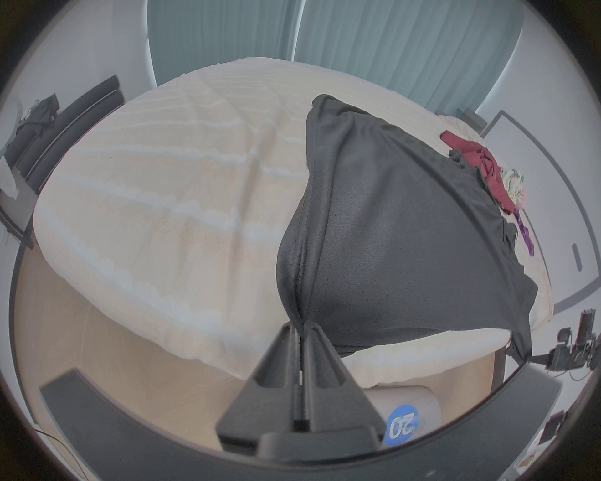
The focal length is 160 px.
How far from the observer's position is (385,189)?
0.555 ft

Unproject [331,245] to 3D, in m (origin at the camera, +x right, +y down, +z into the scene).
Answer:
(0.025, 0.004, 0.127)

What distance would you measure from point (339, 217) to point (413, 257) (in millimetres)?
87

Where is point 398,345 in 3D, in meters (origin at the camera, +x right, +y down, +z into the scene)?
(0.080, 0.085, 0.106)

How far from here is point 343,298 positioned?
0.369 feet

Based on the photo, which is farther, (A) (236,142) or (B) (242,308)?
(A) (236,142)

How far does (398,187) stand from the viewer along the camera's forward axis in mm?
178

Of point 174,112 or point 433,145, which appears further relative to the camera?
point 433,145

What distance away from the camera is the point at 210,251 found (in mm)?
113

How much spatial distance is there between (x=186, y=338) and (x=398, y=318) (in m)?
0.166

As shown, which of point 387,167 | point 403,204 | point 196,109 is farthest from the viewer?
point 196,109

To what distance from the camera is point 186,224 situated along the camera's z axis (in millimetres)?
118

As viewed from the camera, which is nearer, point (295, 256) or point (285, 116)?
point (295, 256)

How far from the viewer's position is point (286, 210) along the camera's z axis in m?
0.138

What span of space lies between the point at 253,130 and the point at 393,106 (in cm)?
64.5

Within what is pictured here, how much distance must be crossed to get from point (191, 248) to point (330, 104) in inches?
13.15

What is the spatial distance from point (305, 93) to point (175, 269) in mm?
451

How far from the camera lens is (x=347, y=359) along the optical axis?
98mm

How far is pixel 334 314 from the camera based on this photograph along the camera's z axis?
10.7cm

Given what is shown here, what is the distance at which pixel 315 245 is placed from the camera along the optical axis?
12.1cm

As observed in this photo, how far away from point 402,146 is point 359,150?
0.357 ft

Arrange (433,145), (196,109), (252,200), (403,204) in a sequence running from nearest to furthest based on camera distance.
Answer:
(252,200), (403,204), (196,109), (433,145)

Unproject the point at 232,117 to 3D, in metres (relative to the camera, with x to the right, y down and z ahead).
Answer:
(-0.103, -0.188, 0.201)
